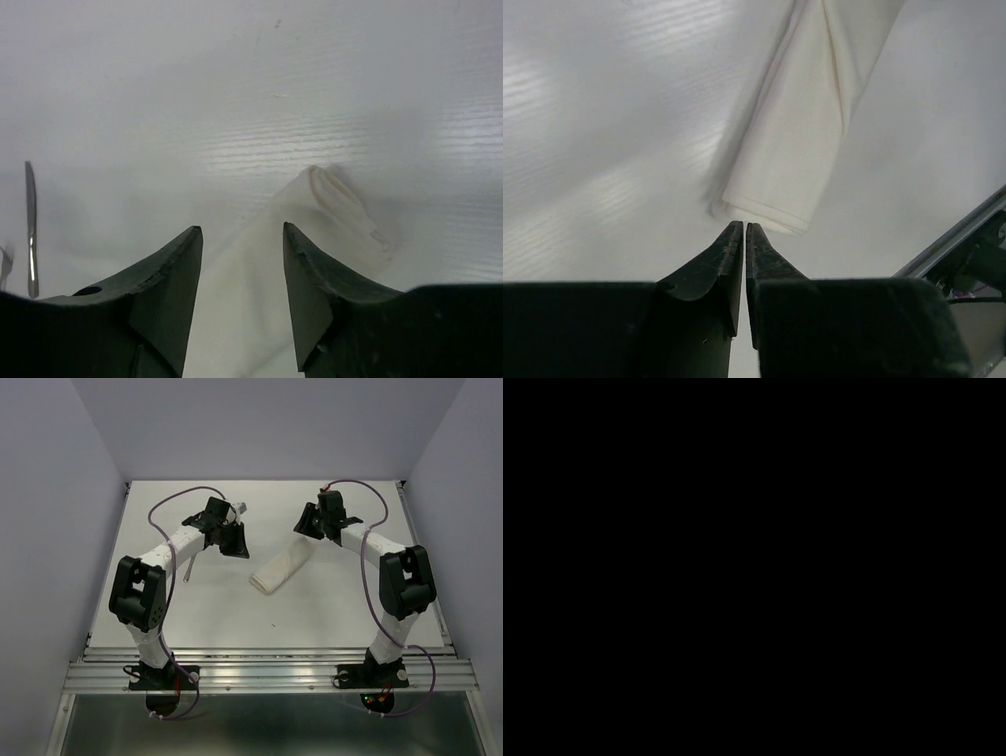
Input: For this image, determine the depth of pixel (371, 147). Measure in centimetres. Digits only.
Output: 20
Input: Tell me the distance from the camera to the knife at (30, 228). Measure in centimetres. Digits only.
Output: 39
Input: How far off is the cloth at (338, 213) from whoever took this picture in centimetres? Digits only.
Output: 21
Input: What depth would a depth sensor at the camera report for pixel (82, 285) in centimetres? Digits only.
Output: 36
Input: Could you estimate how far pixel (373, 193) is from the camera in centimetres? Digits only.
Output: 20
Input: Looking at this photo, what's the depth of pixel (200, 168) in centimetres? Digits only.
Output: 26
